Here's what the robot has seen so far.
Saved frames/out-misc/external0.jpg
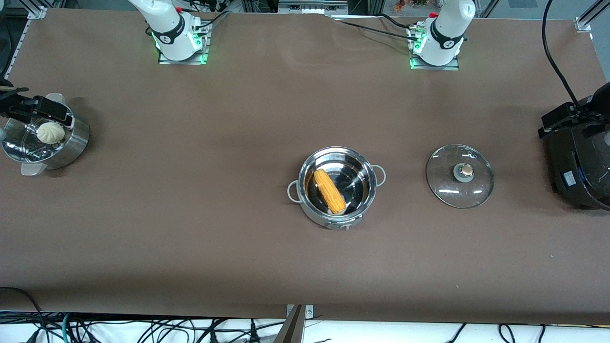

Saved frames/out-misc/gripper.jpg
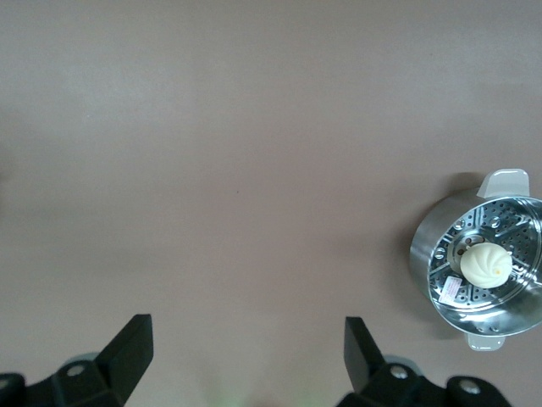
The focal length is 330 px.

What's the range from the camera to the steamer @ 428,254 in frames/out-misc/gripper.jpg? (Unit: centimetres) 53.3
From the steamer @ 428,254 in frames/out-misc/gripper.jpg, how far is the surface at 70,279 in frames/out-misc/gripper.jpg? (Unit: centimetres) 64.4
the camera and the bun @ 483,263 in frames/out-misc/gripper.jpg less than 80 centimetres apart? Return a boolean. true
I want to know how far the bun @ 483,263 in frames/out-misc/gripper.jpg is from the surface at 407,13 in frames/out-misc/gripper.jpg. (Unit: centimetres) 42.2
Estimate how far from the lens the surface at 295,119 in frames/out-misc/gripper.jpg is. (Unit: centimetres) 53.9
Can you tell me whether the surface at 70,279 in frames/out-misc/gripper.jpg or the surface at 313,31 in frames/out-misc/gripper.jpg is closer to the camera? surface at 313,31 in frames/out-misc/gripper.jpg
